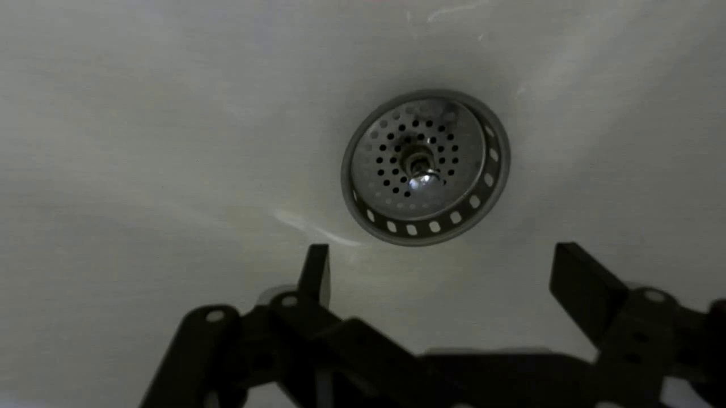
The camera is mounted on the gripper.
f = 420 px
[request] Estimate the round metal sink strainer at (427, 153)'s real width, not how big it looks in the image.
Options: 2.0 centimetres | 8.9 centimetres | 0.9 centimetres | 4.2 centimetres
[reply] 8.9 centimetres
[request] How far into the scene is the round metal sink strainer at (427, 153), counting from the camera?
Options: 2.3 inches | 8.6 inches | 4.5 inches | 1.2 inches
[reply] 8.6 inches
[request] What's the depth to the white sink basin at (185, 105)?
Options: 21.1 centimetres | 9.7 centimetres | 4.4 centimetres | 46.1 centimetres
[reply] 21.1 centimetres
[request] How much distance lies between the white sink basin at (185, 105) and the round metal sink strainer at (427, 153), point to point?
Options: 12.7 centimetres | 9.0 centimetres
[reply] 12.7 centimetres
